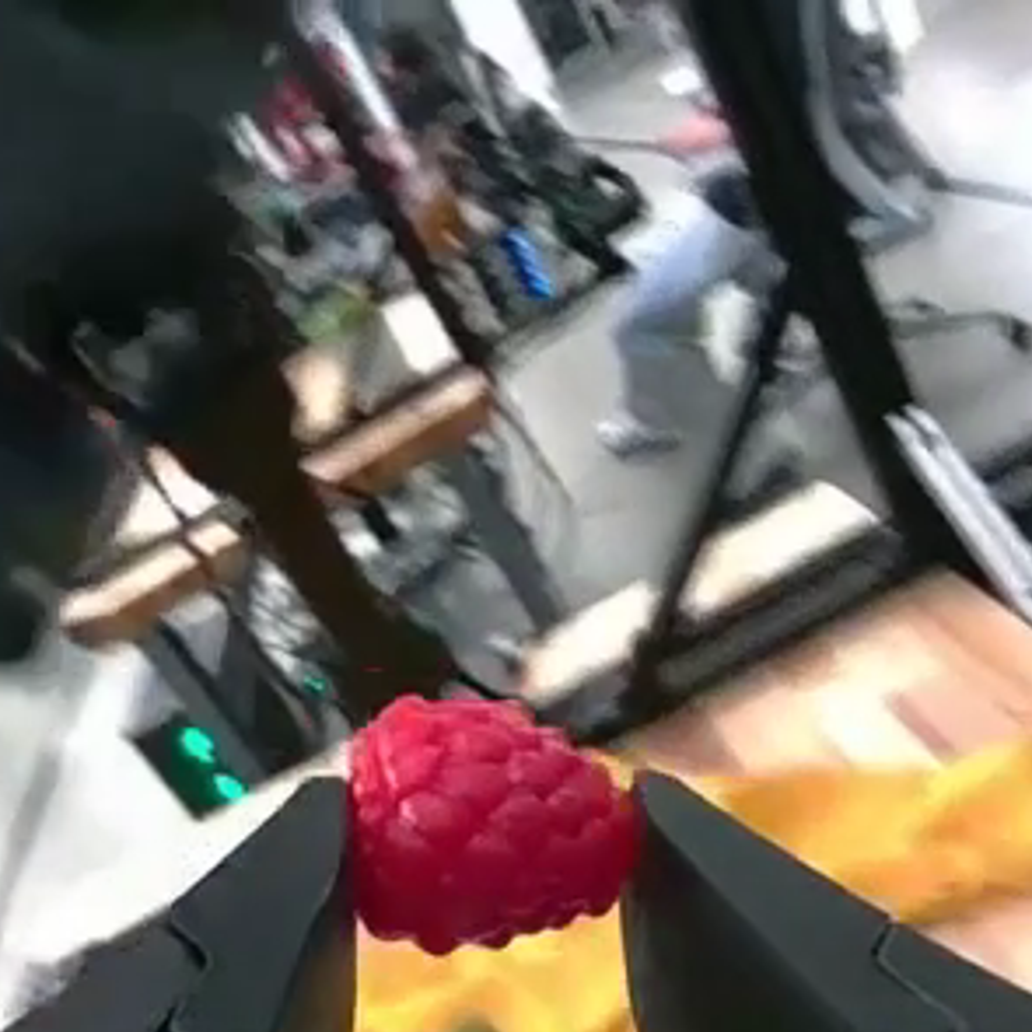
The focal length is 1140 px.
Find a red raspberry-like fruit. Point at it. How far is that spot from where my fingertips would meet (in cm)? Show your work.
Where the fingertips would meet: at (507, 837), depth ≈ 11.0 cm
Red raspberry-like fruit: at (491, 820), depth ≈ 9.5 cm
Forward = object depth − fingertip depth = 9.5 − 11.0 = -1.5 cm
Right of the fingertips ≈ -0.3 cm
Down from the fingertips ≈ -0.4 cm
Distance = √(forward² + right² + down²) = √((-1.5)² + (-0.3)² + (-0.4)²) = 1.6 cm
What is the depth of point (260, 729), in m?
2.164
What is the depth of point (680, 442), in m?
3.129
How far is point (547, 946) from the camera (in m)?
0.620
